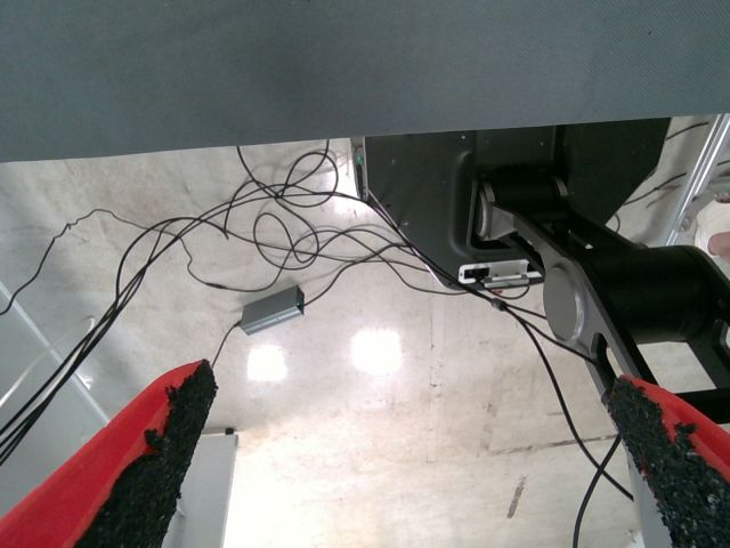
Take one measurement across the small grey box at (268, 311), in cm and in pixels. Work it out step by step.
Physical size ≈ 22.0 cm
Endpoints: (241, 322), (304, 298)
Size in the image = √((304 − 241)² + (322 − 298)²) = 67 px
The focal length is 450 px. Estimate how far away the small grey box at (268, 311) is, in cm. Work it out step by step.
Distance from the camera = focal length × physical size / size in the image = 450 × 22.0 / 67 = 147.8 cm
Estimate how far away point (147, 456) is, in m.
0.070
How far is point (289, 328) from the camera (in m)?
1.570
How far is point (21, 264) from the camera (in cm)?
130.8
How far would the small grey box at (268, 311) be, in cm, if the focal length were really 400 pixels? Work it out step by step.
Distance from the camera = focal length × physical size / size in the image = 400 × 22.0 / 67 = 131.3 cm
